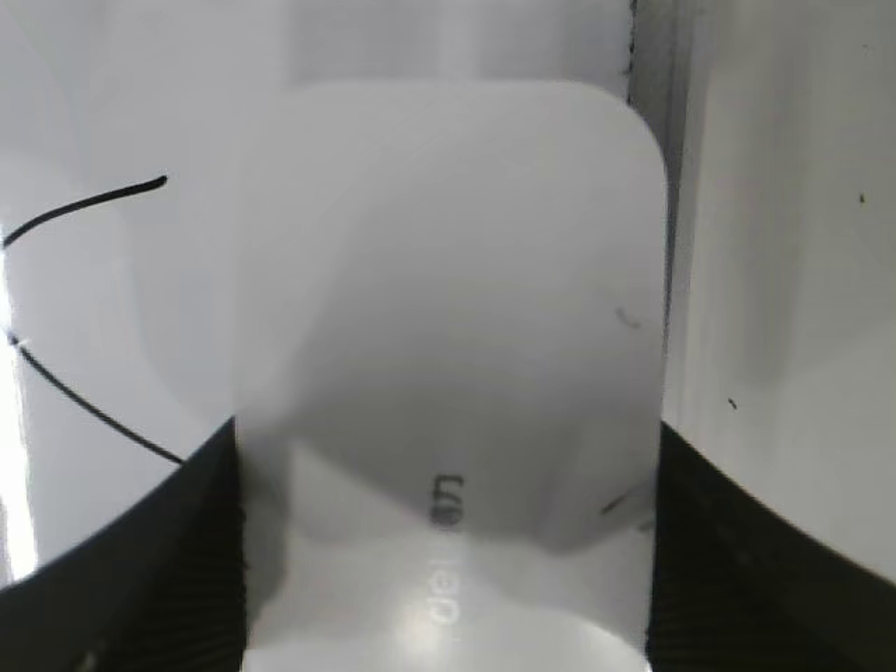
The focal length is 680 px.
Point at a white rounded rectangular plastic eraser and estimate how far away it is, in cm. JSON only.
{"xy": [452, 251], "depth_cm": 9.5}
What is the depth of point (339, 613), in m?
0.100
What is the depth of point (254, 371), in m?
0.098
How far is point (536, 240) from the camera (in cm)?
9.4
